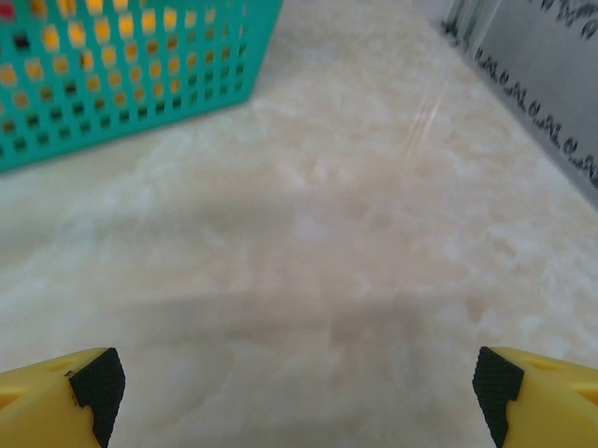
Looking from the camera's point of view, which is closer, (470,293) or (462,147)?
(470,293)

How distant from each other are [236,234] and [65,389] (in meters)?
0.123

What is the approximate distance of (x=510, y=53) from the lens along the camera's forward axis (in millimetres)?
394

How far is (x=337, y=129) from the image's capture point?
257 mm

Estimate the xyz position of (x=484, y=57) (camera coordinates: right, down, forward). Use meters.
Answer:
(0.218, -0.201, 0.429)

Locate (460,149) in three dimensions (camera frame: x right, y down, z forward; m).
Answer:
(0.113, -0.055, 0.256)

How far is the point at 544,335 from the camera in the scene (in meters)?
0.171

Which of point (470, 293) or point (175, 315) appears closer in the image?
point (175, 315)

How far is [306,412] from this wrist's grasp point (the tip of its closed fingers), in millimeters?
59

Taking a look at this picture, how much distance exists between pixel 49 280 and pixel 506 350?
0.179 meters

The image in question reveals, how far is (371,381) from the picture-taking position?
0.150m

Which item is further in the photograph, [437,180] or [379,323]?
[437,180]

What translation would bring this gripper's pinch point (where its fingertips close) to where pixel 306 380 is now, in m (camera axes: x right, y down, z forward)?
(0.002, 0.026, 0.055)

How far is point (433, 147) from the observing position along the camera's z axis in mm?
256

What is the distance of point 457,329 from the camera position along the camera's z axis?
0.553 feet

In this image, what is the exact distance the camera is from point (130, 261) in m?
0.174

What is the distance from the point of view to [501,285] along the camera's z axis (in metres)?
0.187

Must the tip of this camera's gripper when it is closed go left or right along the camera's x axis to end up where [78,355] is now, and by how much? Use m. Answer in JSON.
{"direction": "left", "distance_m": 0.052}

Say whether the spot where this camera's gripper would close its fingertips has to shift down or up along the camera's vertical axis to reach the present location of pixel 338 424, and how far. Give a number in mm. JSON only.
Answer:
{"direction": "down", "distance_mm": 39}

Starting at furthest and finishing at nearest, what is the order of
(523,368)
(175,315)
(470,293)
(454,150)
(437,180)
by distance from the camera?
(454,150) → (437,180) → (470,293) → (175,315) → (523,368)

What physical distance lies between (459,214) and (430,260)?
4.3 cm

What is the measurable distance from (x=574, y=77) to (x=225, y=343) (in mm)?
375

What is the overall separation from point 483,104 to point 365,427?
10.64 inches

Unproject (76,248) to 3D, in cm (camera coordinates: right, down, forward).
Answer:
(-10.7, 1.0, 17.6)

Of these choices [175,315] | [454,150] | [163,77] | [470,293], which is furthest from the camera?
[454,150]

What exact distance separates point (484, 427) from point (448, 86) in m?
0.268

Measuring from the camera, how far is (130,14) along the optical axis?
0.168m
